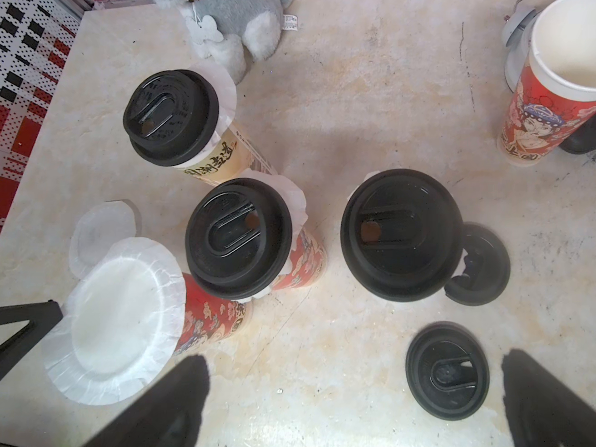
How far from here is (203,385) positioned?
0.351 feet

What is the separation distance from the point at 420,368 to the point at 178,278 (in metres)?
0.259

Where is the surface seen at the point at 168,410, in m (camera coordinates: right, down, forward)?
(-0.032, 0.045, 0.089)

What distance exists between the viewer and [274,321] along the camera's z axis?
0.414 m

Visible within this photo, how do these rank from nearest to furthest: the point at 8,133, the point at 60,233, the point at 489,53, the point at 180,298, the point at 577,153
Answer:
the point at 180,298, the point at 577,153, the point at 489,53, the point at 60,233, the point at 8,133

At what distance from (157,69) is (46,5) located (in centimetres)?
29.2

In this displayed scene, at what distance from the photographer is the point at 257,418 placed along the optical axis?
39.4 cm

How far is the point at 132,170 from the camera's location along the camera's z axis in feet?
1.826

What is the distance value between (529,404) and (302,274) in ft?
0.801

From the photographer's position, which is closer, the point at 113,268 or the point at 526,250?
the point at 113,268

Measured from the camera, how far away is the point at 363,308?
0.377 meters

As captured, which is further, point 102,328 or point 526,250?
point 526,250

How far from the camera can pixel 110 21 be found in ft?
2.221

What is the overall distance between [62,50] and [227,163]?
0.618m

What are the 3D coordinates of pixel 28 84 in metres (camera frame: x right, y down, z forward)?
(-0.507, -0.253, 0.677)

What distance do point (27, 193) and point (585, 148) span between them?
2.831 ft

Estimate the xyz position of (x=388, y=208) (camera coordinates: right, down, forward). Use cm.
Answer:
(6.5, -1.0, 20.8)

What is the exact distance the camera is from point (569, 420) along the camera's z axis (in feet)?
0.209

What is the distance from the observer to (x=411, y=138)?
404 mm

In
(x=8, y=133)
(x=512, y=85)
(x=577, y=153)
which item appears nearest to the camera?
(x=577, y=153)

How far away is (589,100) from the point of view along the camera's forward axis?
0.199 metres

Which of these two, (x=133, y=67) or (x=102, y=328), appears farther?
(x=133, y=67)

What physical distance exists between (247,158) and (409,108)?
0.238 metres
